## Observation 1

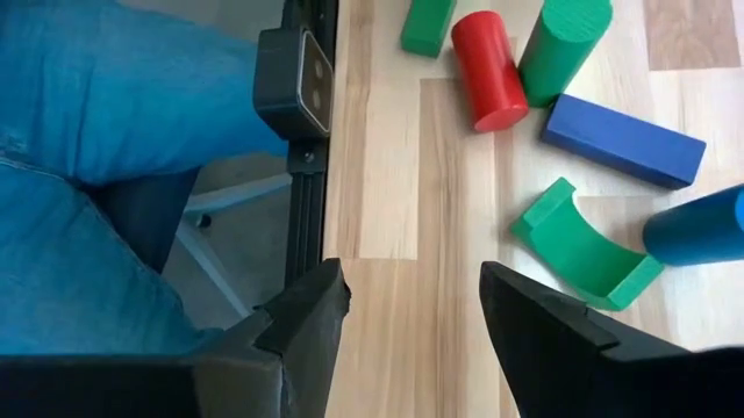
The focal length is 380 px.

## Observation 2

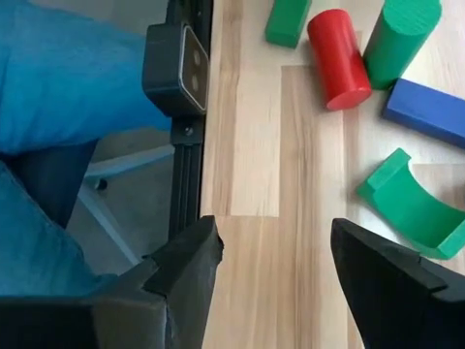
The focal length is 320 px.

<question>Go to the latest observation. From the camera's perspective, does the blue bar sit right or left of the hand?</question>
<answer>Right.</answer>
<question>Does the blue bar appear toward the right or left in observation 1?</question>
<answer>Right.</answer>
